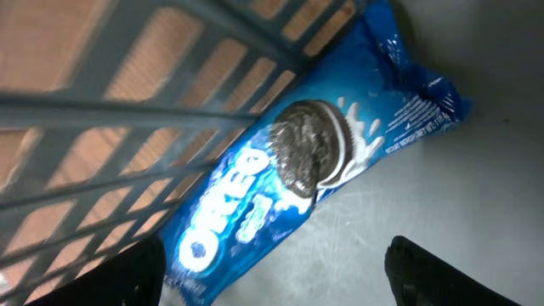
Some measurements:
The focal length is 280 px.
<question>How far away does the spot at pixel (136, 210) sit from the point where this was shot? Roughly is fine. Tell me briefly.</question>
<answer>Looks like 5 inches.</answer>
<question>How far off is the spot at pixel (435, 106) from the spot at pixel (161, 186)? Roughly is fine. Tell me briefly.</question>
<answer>My estimate is 5 inches.</answer>
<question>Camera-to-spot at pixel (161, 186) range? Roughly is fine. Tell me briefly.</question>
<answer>5 inches, roughly.</answer>
